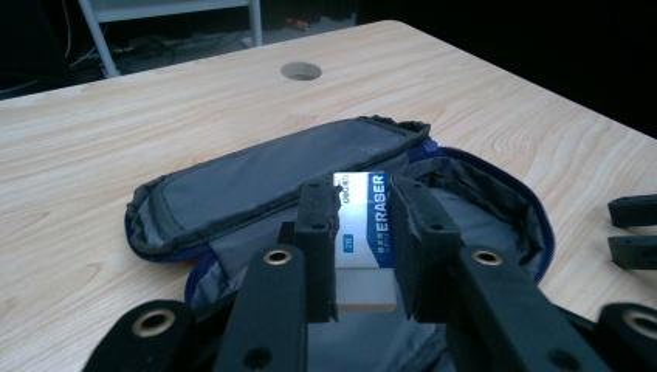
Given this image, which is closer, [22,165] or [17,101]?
[22,165]

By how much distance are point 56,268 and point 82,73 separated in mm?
1715

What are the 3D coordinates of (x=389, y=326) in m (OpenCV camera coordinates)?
(0.032, 0.074, 0.178)

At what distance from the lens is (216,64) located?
404 mm

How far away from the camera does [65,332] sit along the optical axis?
178 millimetres

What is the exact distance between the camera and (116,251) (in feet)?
0.707

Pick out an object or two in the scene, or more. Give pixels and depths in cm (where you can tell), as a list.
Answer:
- open pencil case (233, 192): 21.4 cm
- white eraser (361, 239)

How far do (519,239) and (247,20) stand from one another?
2.167m

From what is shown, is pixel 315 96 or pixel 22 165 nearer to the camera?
pixel 22 165

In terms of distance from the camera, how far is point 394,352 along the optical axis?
16.8cm

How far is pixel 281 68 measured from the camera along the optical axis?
409 mm

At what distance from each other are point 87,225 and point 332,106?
24.1cm

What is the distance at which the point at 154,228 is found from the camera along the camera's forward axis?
7.71 inches

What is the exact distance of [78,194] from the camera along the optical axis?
0.805 feet

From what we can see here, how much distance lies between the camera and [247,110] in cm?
34.1

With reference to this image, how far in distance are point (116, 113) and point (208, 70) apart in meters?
0.117

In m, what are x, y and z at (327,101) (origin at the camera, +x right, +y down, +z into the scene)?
(-0.001, -0.092, 0.364)

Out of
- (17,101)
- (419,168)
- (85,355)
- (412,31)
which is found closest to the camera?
(85,355)
